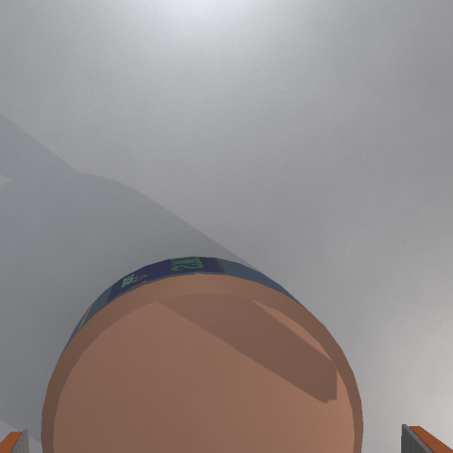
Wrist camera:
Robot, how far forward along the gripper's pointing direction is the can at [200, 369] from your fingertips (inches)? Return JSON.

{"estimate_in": 0.4}

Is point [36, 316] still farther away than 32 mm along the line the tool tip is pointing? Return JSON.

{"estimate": true}

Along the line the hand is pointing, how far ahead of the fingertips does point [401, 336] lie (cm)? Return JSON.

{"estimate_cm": 4.7}

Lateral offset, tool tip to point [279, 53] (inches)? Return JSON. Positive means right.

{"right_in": 0.9}

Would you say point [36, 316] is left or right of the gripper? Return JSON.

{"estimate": "left"}

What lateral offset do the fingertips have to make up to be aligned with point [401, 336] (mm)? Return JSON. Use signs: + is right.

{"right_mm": 65}

